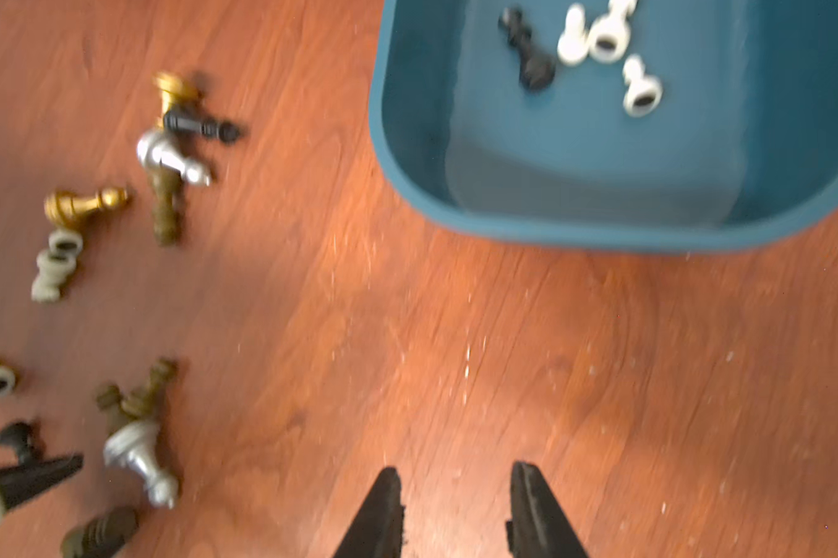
[request] Someone sees this photo reflected in a mirror. Which half, left or right, should they look at to find the gold pawn at <67, 209>?
(A) left
(B) right
[reply] B
[request] Discarding the one that sits higher in the picture, which of the gold pawn at <67, 209> or the white pawn at <611, 28> is kept?
(A) the white pawn
(B) the gold pawn
[reply] B
[request] If the gripper moved sideways into the gold pawn at <67, 209>, which side of the gripper, left or right, would lead into the contact, as the camera sees it?
(A) left
(B) right
[reply] A
[request] A horizontal line sweeps up the photo from the bottom edge. Which of the white pawn at <611, 28> or the gold pawn at <67, 209> does it touch first?
(A) the gold pawn
(B) the white pawn
[reply] A
